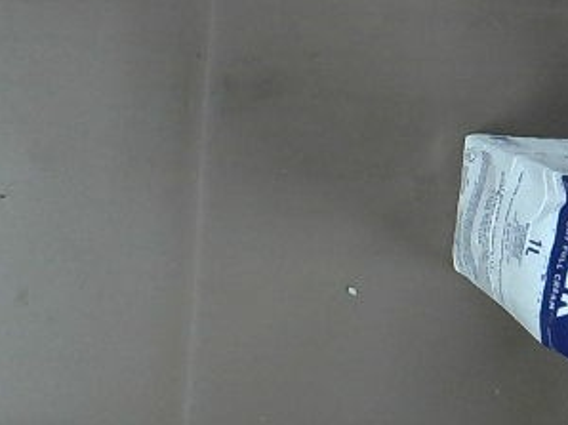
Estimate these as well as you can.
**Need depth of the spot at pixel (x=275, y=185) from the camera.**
around 440 millimetres

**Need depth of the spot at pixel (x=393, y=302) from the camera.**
around 463 millimetres

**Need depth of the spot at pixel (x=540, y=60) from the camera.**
around 446 millimetres

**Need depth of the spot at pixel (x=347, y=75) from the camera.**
around 433 millimetres

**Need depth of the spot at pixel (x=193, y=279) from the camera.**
around 444 millimetres

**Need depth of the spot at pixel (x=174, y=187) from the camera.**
around 432 millimetres

